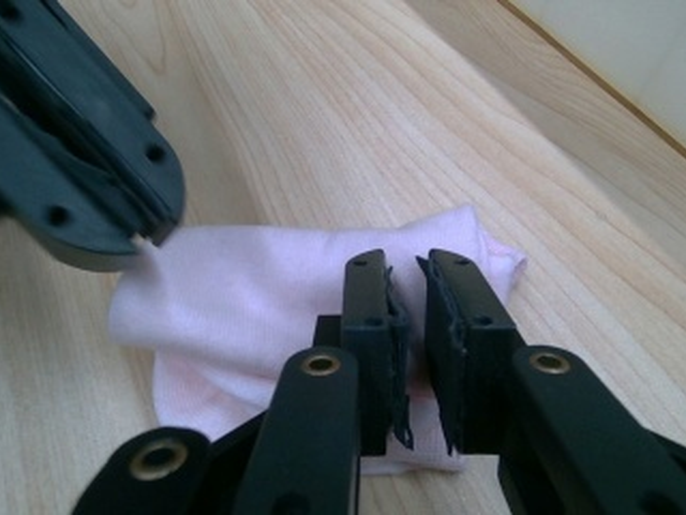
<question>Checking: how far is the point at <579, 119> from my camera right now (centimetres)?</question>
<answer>Approximately 17.7 centimetres.</answer>
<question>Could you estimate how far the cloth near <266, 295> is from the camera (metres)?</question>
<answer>Approximately 0.098 metres.</answer>
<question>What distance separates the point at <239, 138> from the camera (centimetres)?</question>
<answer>Approximately 16.9 centimetres.</answer>
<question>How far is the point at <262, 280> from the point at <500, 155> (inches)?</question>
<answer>Approximately 4.3 inches.</answer>
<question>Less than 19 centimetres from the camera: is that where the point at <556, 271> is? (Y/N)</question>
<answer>Y.</answer>
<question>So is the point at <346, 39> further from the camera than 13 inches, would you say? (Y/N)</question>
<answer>N.</answer>
